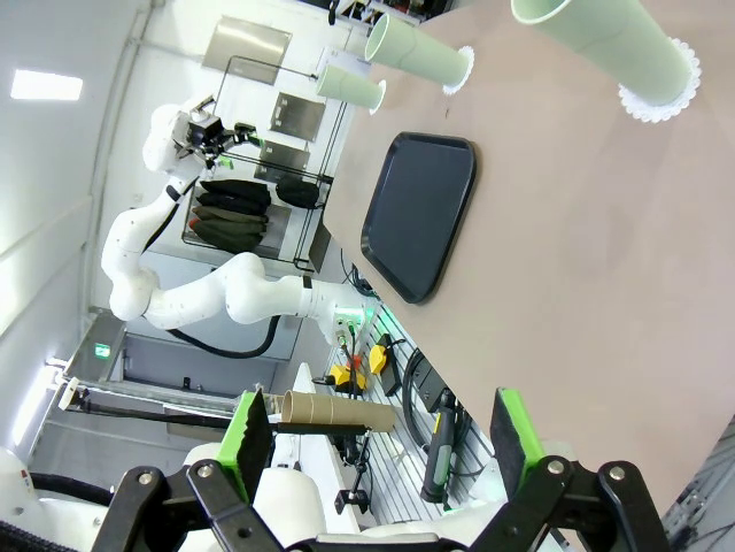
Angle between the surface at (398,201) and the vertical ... 89 degrees
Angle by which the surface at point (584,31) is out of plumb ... 5 degrees
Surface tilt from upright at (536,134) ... 90 degrees
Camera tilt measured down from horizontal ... 23 degrees
